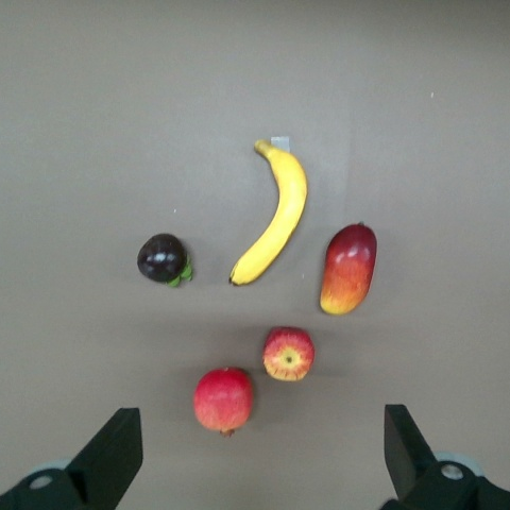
<question>If y coordinates were measured upward from the bottom edge of the photo, which of the long yellow banana or the fruit group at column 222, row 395 would have the larger y?</question>
<answer>the long yellow banana</answer>
<question>If y coordinates were measured upward from the bottom edge of the photo, which of the long yellow banana or the fruit group would have the larger y?</question>
<answer>the long yellow banana</answer>
